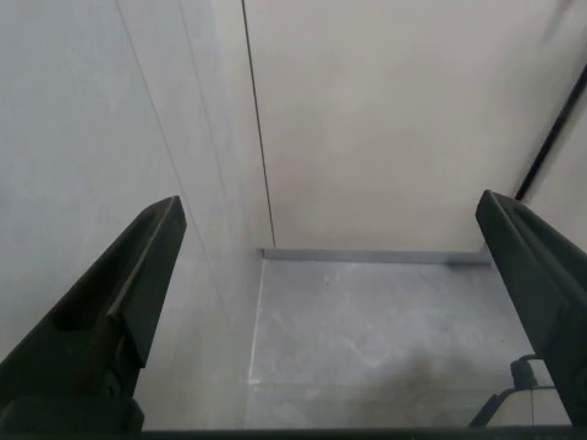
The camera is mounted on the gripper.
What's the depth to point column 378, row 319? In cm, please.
75.2

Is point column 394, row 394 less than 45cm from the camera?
No.

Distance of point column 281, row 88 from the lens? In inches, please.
18.9

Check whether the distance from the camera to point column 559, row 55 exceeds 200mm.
Yes.

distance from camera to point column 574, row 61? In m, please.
0.453

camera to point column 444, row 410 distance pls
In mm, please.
649

